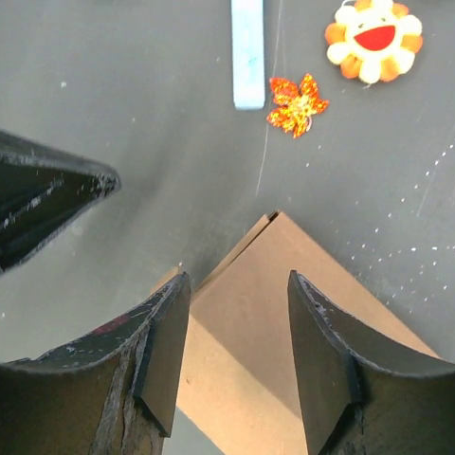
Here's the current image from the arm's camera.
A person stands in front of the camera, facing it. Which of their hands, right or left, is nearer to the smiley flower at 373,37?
Left
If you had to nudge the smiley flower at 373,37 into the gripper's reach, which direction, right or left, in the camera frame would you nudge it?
Left
